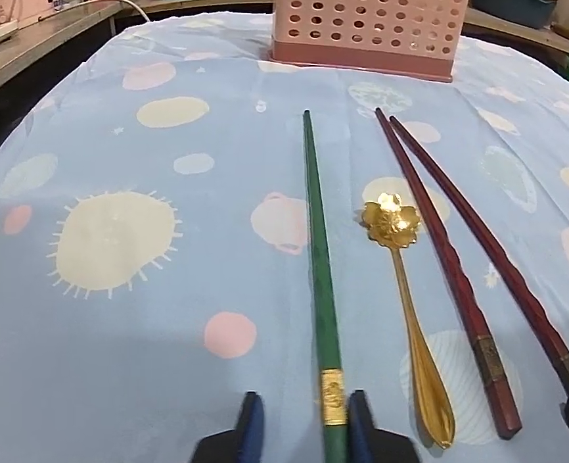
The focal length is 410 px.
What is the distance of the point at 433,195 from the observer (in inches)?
8.29

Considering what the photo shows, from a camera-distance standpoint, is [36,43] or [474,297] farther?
[36,43]

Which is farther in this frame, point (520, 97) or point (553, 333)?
point (520, 97)

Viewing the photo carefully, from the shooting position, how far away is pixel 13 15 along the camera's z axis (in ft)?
1.768

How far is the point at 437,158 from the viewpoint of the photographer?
24.2cm

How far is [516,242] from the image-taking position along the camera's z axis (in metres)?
0.185

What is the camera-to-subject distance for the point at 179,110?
28.3 centimetres

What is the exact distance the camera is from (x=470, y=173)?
232 mm

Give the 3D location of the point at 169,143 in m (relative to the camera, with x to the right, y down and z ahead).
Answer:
(-0.072, -0.057, 0.245)

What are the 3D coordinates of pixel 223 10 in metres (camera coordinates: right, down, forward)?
(-0.121, -0.439, 0.705)

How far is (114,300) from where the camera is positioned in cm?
15.3

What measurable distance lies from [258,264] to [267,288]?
1.4cm

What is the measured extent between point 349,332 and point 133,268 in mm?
94

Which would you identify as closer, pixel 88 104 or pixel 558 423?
pixel 558 423

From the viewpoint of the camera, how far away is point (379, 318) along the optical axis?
149 mm

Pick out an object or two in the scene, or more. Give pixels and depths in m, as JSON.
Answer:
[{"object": "pink basket", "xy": [363, 25], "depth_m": 0.335}, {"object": "worktop", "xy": [106, 344], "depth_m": 0.137}, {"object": "gold flower spoon", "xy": [409, 325], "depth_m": 0.146}, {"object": "green chopstick", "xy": [321, 292], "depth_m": 0.156}]

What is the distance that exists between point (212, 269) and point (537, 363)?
0.139 meters

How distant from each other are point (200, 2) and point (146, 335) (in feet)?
2.402
